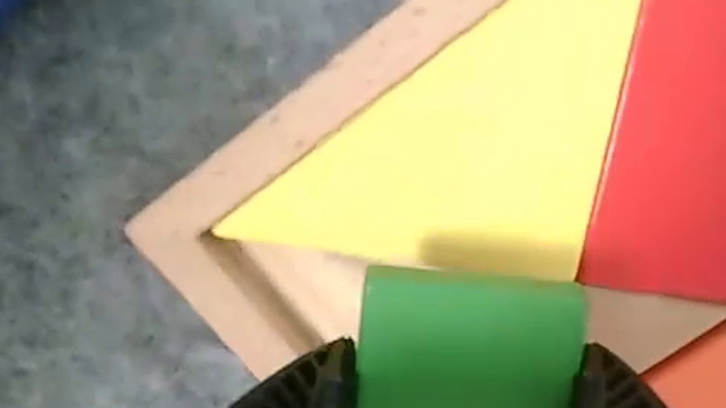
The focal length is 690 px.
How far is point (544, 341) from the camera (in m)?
0.12
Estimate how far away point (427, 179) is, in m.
0.14
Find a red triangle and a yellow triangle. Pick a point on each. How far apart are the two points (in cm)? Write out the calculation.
Red triangle: pixel (722, 207), depth ~ 14.0 cm
Yellow triangle: pixel (469, 168), depth ~ 13.7 cm
Gap across the image ~ 5.2 cm
Depth gap = 14.0 - 13.7 = 0.3 cm
Straight-line distance = sqrt(gap across the image**2 + depth gap**2) = sqrt(5.2**2 + 0.3**2) = 5.2 cm
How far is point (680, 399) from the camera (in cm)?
15.5
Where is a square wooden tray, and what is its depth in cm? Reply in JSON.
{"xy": [272, 300], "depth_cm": 14.7}
